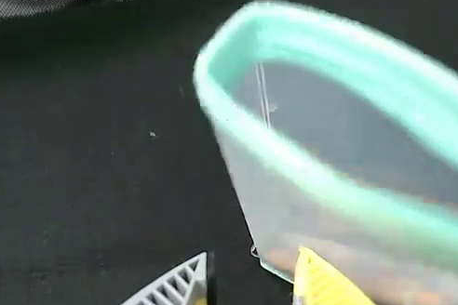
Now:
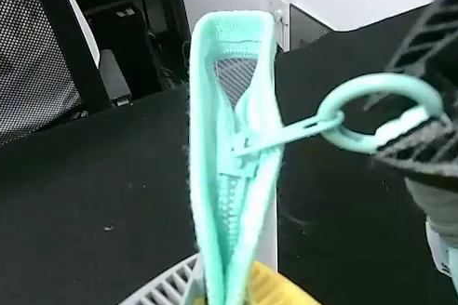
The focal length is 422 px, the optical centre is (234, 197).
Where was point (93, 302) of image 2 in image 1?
[128, 210]
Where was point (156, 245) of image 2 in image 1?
[200, 165]
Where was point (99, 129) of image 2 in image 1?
[155, 16]
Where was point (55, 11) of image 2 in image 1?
out of view
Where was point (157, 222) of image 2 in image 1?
[204, 140]
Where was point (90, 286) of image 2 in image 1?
[127, 193]
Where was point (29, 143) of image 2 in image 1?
[78, 16]
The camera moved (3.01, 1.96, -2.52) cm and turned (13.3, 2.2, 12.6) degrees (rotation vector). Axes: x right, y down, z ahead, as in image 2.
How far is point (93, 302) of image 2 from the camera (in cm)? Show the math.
Same point in image 1: (128, 210)
Lens distortion: small
Without the rotation = (128, 210) rotated by (-13.3, -2.2, -12.6) degrees = (123, 337)
Parallax in y = 337 - 302 = 35 px
Pixels from centre = 337 - 197 = 140 px
Depth = (focal length · move down - pixels from centre · move ahead) / parallax = (422 · 1.96 - 140 · (-2.52)) / 35 = (827.12 - (-352.8)) / 35 = 1179.92 / 35 = 33.7 cm
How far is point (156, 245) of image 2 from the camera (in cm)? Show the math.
Same point in image 1: (200, 165)
Lens distortion: small
Without the rotation = (200, 165) rotated by (-13.3, -2.2, -12.6) degrees = (188, 273)
Parallax in x = 188 - 156 = 32 px
Pixels from centre = 188 - 234 = -46 px
Depth = (focal length · move right - pixels from centre · move ahead) / parallax = (422 · 3.01 - (-46) · (-2.52)) / 32 = (1270.22 - 115.92) / 32 = 1154.3 / 32 = 36.1 cm
